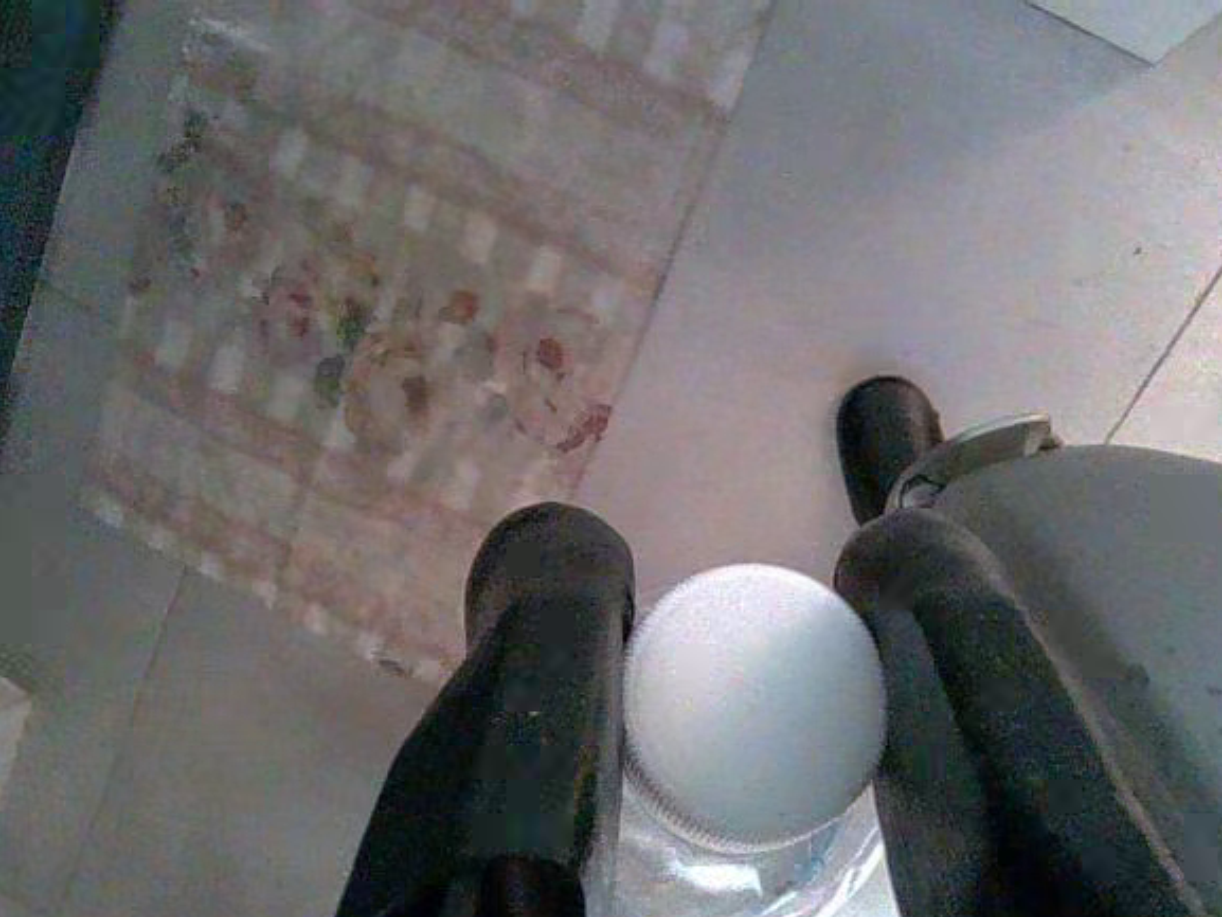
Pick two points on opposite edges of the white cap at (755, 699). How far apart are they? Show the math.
True span ≈ 2.7 cm
Edges: (755, 564), (755, 846)
Span in pixels = 846 - 564 = 282 px
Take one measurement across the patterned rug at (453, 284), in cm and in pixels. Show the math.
True span ≈ 39.3 cm
Edges: (157, 167), (632, 355)
Span in pixels = sqrt((632 - 157)^2 + (355 - 167)^2) = 511 px
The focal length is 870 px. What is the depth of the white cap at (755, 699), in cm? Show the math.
Distance from the camera = focal length * true span / span in pixels = 870 * 2.7 / 282 = 8.3 cm
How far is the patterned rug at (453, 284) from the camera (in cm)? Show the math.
Distance from the camera = focal length * true span / span in pixels = 870 * 39.3 / 511 = 66.9 cm
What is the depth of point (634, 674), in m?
0.083
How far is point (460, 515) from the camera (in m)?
0.669
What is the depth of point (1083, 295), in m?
0.561
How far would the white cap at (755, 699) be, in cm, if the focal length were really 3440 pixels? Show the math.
Distance from the camera = focal length * true span / span in pixels = 3440 * 2.7 / 282 = 32.9 cm
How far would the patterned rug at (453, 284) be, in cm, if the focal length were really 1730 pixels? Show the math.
Distance from the camera = focal length * true span / span in pixels = 1730 * 39.3 / 511 = 133.1 cm
